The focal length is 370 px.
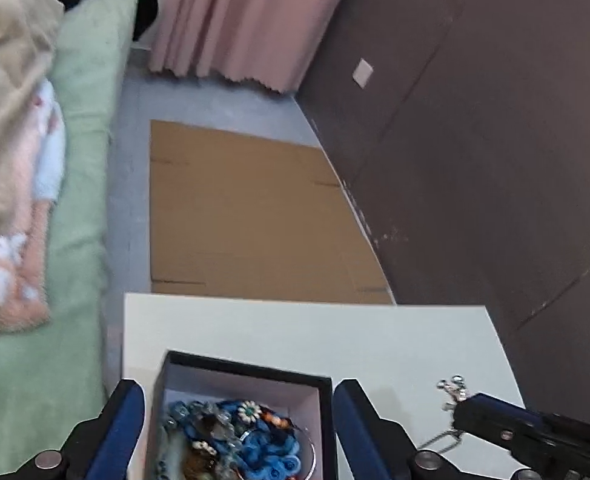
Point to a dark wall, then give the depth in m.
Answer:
(536,140), 0.702 m

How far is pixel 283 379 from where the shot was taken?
0.702 ft

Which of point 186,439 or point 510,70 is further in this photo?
point 510,70

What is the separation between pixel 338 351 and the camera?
31.2 centimetres

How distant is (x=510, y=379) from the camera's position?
388mm

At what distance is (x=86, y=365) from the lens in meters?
0.22

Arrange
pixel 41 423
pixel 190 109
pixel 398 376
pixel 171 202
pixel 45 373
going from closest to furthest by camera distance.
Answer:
pixel 41 423 < pixel 45 373 < pixel 398 376 < pixel 171 202 < pixel 190 109

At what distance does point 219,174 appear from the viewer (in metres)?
1.12

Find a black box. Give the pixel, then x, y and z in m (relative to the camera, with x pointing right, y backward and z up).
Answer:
(328, 474), at (0.024, -0.184, -0.132)

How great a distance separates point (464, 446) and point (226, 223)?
0.82m

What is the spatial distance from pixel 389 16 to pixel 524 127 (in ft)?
2.31

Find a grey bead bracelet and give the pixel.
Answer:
(173, 465)

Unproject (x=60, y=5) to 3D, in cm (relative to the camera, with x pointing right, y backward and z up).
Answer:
(-35.0, -42.7, 40.1)

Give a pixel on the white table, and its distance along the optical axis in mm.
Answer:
(294, 328), 307 mm

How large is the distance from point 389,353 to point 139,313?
22.8 centimetres

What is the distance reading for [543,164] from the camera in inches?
27.16

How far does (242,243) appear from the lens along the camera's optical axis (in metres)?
0.97

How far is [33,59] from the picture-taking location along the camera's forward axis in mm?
361

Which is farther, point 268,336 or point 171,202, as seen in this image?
point 171,202

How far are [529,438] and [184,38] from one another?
1.52 meters

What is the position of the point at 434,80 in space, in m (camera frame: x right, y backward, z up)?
(0.424, -0.988, 0.479)

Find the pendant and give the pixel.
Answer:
(452, 387)
